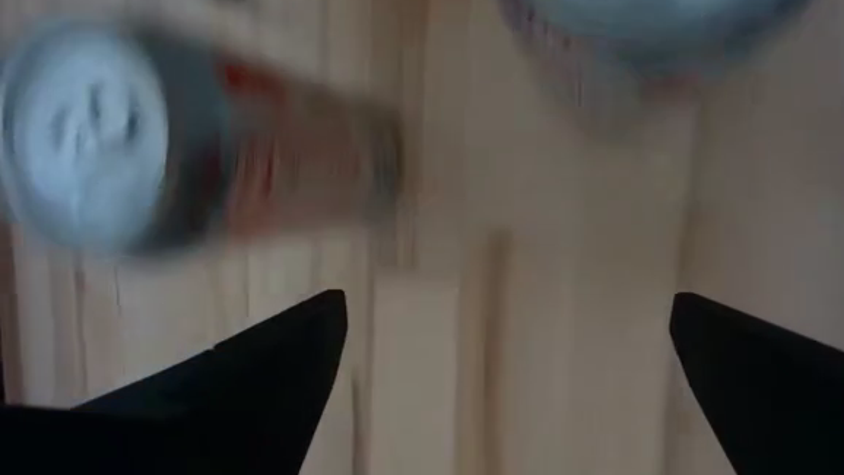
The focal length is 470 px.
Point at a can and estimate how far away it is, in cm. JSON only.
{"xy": [173, 148], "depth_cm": 10.4}
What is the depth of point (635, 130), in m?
0.19
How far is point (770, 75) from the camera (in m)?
0.18
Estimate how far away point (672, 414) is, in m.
0.20
